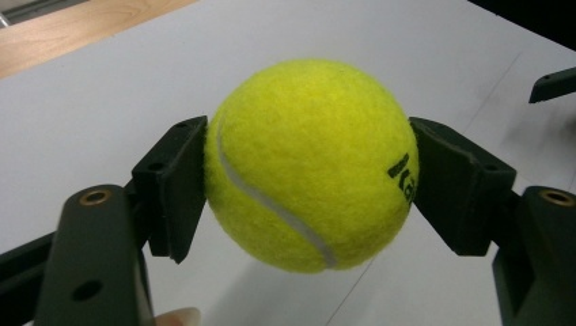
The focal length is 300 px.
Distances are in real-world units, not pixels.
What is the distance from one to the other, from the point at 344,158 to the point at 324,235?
0.017 metres

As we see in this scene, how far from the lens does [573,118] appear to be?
29.9 cm

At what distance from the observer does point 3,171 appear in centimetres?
19.2

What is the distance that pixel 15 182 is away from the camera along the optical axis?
7.45 inches

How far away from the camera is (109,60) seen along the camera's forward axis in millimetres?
259

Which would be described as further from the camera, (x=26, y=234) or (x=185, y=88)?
(x=185, y=88)

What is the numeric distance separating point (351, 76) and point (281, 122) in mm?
21

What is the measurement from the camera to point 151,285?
0.166 m

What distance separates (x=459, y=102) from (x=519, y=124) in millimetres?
60

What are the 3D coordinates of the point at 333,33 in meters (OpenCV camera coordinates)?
(0.050, -0.143, 0.324)

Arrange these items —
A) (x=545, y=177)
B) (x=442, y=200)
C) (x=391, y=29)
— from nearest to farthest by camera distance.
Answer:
(x=442, y=200), (x=545, y=177), (x=391, y=29)

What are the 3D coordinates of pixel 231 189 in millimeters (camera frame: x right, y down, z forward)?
(-13, 6, 67)

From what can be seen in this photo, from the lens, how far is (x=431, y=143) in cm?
8.9

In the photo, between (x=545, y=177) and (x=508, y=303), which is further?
(x=545, y=177)

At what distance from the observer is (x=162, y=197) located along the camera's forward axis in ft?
0.234

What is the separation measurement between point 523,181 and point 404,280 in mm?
149

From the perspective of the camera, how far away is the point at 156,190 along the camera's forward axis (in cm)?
7.1

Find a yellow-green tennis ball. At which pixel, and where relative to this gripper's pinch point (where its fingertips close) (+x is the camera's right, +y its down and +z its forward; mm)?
(311, 163), offset (0, 5, -48)
